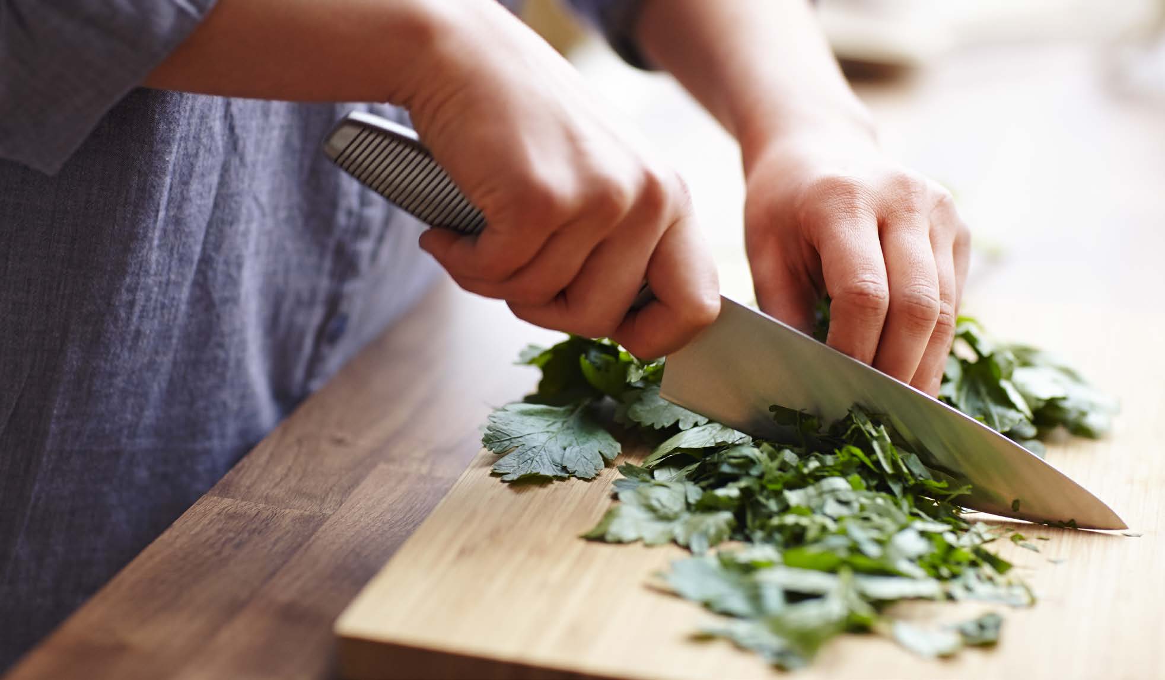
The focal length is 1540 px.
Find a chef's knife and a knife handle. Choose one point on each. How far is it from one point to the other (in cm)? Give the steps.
Chef's knife: at (755, 356), depth ≈ 54.6 cm
Knife handle: at (410, 175), depth ≈ 50.9 cm
Difference in the image plane ≈ 13.2 cm
Depth difference = 54.6 - 50.9 = 3.7 cm
Total distance = √(difference in the image plane² + depth difference²) = √(13.2² + 3.7²) = 13.7 cm
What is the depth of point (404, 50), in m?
0.46
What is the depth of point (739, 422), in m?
0.56
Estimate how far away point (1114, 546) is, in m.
0.53
